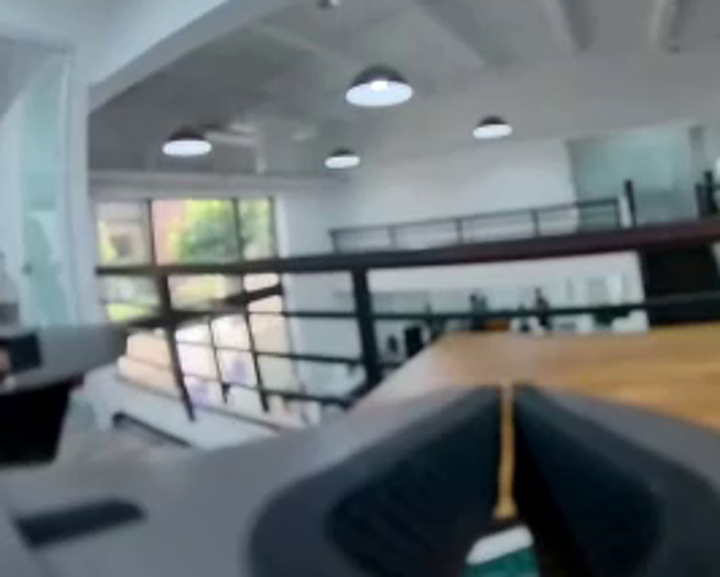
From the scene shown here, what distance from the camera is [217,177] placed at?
20.403ft

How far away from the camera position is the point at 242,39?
15.499 ft

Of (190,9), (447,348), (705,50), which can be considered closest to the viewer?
(447,348)

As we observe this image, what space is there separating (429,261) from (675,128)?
18.779ft

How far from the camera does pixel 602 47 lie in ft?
15.495

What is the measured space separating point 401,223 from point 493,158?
2.054 metres

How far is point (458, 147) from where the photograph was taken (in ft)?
21.215

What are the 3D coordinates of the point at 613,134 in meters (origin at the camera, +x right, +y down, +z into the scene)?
(3.702, -2.240, 4.948)

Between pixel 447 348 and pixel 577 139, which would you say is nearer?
pixel 447 348

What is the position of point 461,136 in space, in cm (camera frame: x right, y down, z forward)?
(161.8, -252.8, 638.1)

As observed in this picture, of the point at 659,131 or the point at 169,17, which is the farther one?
the point at 659,131

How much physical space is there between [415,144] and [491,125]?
161.9cm

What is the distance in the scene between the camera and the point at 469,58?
525.2cm

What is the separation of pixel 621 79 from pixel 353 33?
4.096 meters

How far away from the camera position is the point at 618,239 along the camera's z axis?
3.182 ft

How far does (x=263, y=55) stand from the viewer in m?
5.203

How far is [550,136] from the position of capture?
218.54 inches

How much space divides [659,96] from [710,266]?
2.740m

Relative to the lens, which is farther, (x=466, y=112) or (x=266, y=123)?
(x=466, y=112)

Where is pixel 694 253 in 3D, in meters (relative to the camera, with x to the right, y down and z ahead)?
(4.424, -0.274, 4.277)

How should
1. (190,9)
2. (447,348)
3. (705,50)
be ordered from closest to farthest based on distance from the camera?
(447,348) → (190,9) → (705,50)

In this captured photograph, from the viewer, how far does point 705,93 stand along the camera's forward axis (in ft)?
13.128

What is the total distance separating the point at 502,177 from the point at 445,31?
263.2 centimetres
